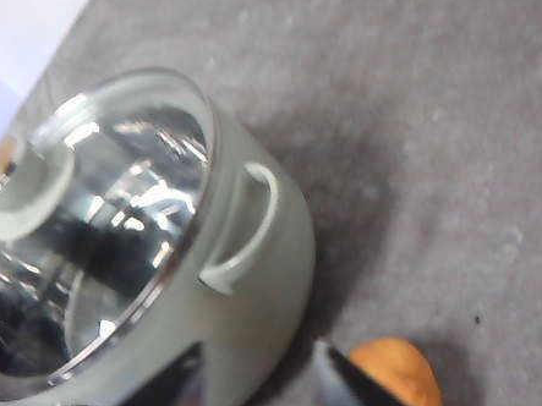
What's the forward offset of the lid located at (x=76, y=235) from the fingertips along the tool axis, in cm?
31.2
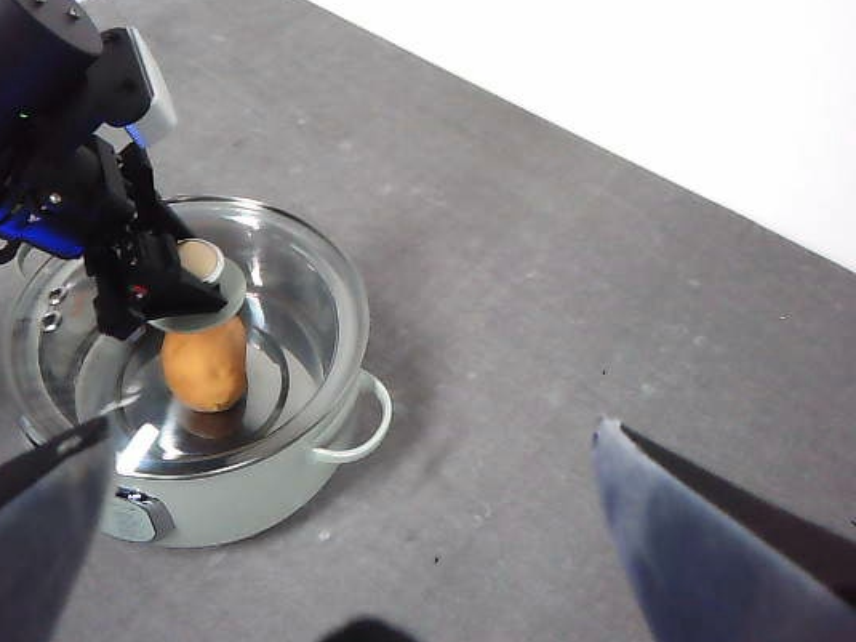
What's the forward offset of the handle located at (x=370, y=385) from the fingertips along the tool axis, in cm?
32.6
